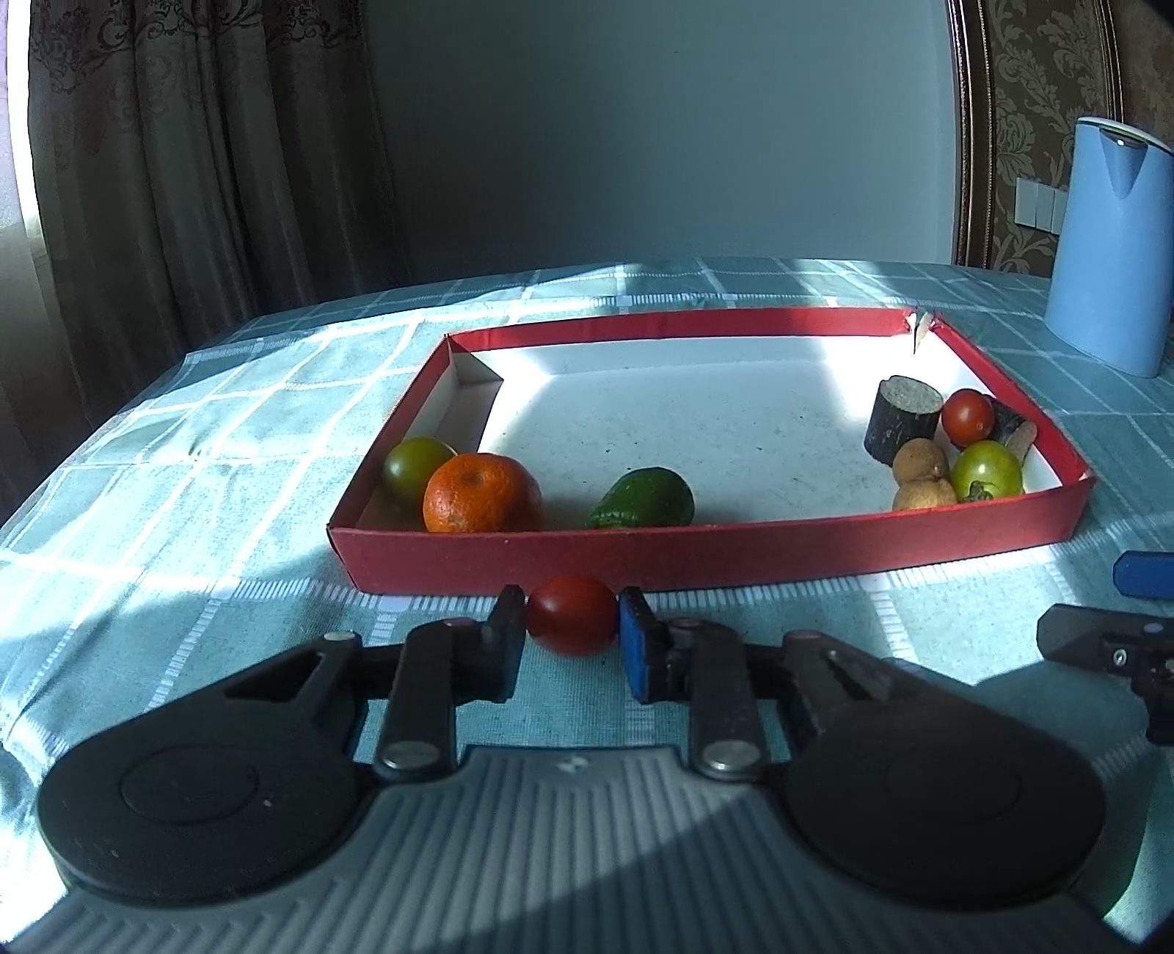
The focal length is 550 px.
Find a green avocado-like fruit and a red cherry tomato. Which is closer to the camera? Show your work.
Green avocado-like fruit: at (644, 501), depth ≈ 18.3 cm
Red cherry tomato: at (571, 615), depth ≈ 13.6 cm
Comparison: 13.6 < 18.3
Answer: red cherry tomato
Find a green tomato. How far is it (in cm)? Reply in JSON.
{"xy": [985, 470], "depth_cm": 17.7}
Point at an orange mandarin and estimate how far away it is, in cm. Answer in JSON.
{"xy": [481, 494], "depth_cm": 18.8}
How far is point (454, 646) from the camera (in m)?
0.10
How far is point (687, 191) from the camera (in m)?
0.99
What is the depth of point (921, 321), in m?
0.30
